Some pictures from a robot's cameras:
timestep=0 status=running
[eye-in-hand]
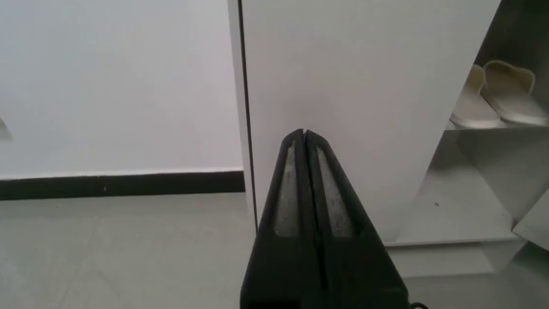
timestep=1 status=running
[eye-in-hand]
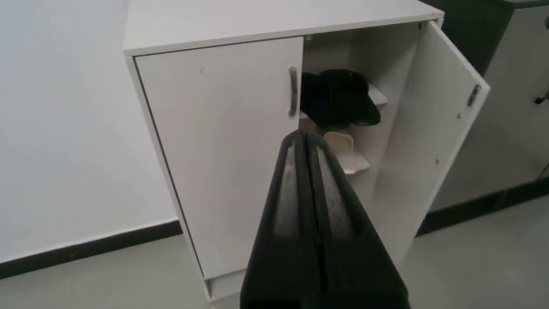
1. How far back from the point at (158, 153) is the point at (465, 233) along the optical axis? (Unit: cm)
56.9
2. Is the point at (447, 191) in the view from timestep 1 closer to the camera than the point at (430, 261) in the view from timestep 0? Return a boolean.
False
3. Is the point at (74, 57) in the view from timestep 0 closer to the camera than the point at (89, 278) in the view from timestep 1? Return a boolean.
True
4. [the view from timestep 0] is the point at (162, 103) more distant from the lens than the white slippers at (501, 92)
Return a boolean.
True
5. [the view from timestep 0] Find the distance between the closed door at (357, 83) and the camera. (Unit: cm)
31.6
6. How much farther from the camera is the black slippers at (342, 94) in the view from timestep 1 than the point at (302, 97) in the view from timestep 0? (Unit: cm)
31.9
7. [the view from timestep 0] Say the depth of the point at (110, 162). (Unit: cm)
70.4
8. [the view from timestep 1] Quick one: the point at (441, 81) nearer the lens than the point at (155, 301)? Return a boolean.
True
